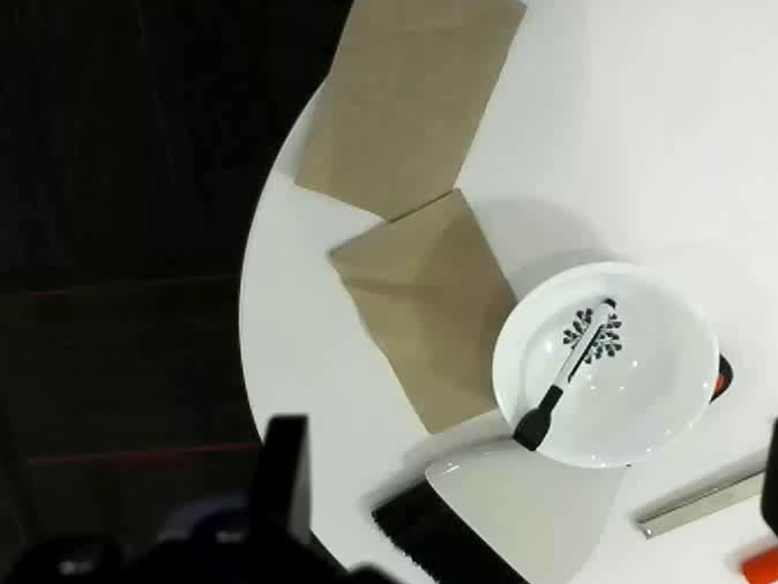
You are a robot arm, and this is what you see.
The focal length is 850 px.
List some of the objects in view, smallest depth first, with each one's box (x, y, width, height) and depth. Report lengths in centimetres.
white bowl: [493, 262, 226, 207]; 60.3 cm
brown paper bag: [330, 190, 185, 243]; 60.7 cm

